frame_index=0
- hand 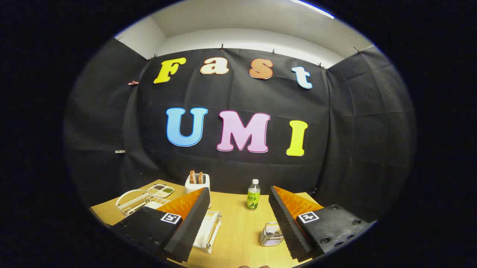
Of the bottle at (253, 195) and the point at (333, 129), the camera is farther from the point at (333, 129).
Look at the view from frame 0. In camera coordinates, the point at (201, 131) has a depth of 31 inches.
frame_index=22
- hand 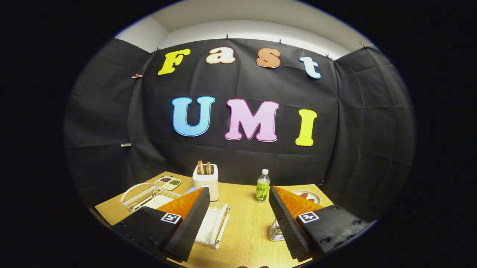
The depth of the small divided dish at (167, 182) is 25 inches.
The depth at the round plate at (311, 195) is 22 inches.
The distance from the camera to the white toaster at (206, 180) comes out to 20 inches.
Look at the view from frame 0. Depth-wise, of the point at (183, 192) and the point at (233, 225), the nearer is the point at (233, 225).
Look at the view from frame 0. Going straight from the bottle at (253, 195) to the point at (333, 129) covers 36 inches.
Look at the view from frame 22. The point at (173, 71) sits 28 inches from the camera.
